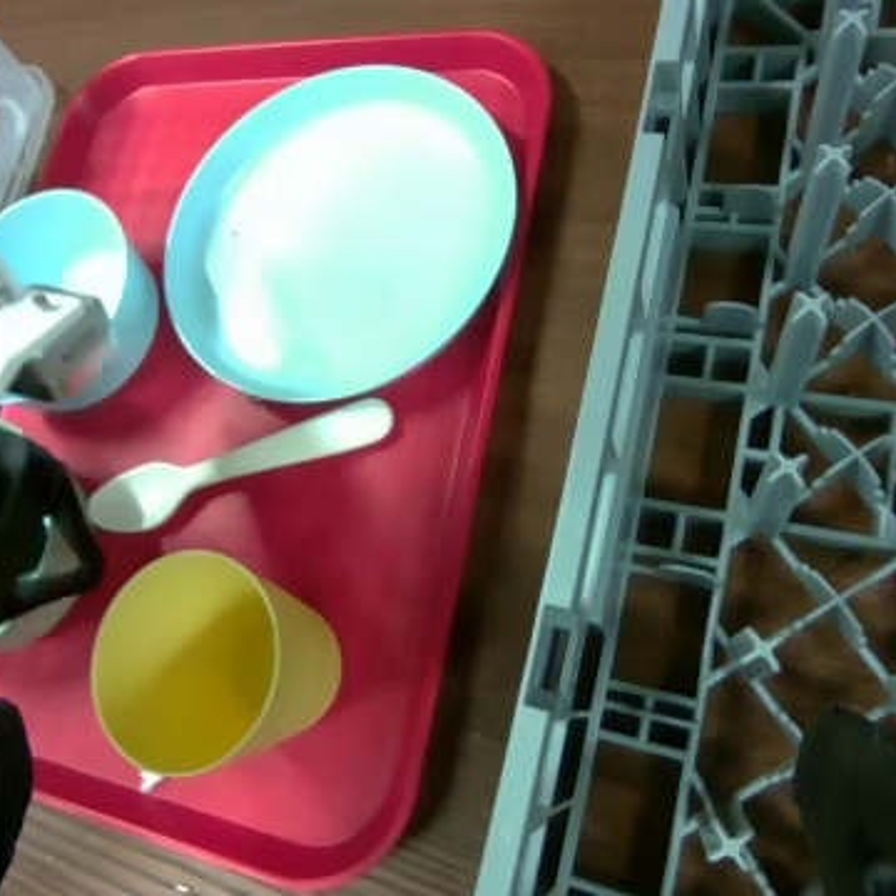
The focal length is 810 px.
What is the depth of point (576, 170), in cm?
38.5
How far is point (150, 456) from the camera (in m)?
0.41
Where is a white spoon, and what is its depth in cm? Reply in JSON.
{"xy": [135, 501], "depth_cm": 39.3}
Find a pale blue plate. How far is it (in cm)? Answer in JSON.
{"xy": [339, 232], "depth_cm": 41.3}
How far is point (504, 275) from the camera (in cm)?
36.9
